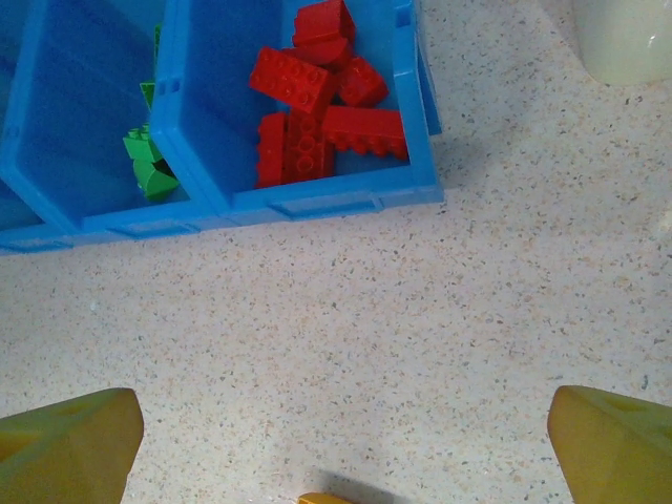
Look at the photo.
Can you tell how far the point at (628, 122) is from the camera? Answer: I'd estimate 25.3 cm.
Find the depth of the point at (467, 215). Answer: Estimated at 27.9 cm.
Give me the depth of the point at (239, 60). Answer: 30.5 cm from the camera.
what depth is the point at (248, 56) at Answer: The depth is 31.6 cm.
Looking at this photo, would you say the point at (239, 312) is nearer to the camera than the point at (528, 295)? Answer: no
